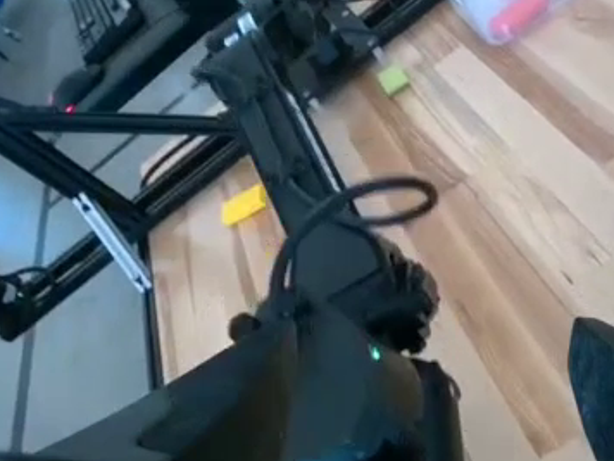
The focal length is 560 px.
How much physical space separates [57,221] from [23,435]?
1.258 m

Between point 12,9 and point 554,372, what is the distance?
634.6 cm

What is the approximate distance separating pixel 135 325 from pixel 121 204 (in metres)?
0.175

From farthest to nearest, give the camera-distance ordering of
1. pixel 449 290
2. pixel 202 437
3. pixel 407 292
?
pixel 449 290 > pixel 407 292 > pixel 202 437

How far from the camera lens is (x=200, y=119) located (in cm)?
77.0

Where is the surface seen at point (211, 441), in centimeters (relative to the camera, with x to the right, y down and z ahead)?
(-1.1, 2.6, 6.9)

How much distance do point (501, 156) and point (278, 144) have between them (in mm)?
258

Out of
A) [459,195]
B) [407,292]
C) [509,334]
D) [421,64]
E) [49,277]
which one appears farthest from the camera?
[49,277]

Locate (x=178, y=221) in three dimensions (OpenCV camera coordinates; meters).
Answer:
(-0.178, -0.011, 0.823)

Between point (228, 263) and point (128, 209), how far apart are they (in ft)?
0.695

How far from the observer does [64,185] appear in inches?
30.35

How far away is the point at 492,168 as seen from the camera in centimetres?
52.8

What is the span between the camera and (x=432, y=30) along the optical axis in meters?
0.711

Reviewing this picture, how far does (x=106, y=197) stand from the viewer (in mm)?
804

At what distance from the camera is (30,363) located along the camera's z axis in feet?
8.388

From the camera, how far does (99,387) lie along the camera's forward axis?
84.33 inches

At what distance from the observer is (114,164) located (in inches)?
111.03

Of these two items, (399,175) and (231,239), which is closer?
(399,175)

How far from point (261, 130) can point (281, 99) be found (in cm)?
2.6

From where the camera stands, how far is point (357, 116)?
70.3cm

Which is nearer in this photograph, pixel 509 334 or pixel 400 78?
pixel 509 334

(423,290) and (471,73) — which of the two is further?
(471,73)

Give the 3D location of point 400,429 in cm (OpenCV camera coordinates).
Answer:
(4.2, 8.8, 24.2)
